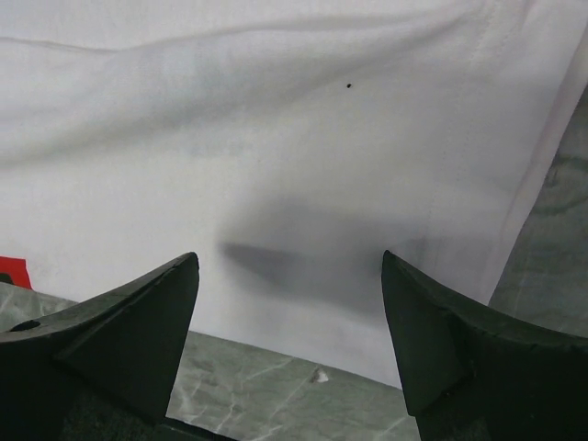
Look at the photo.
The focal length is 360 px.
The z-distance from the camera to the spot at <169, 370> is 11.9 cm.
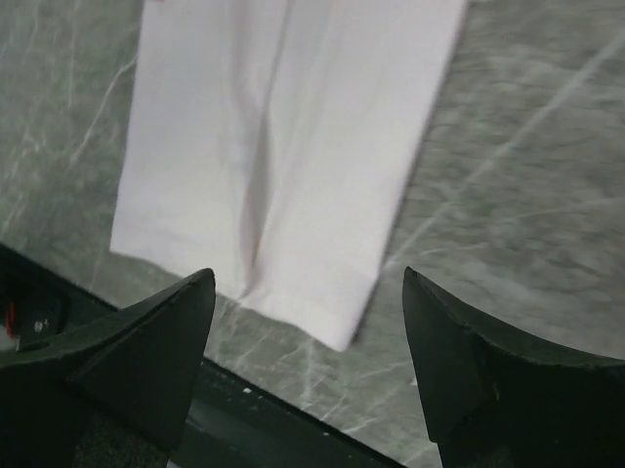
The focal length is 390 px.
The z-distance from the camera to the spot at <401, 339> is 29.7 cm.
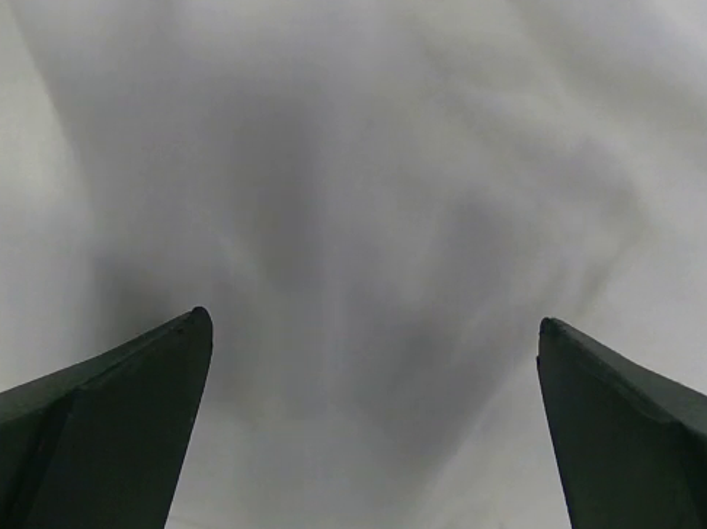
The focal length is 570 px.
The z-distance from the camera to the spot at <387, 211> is 17.1 cm.
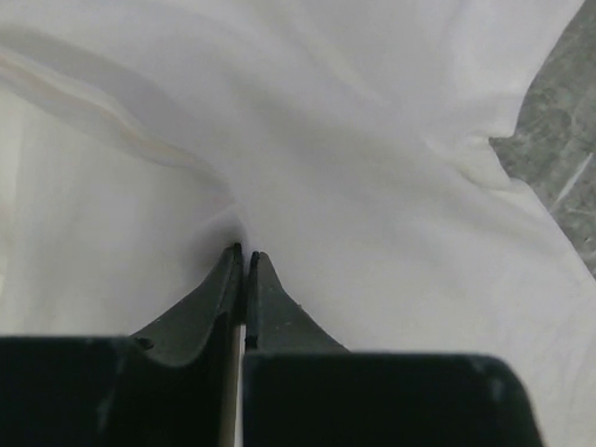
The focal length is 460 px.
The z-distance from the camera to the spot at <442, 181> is 23.4 cm.
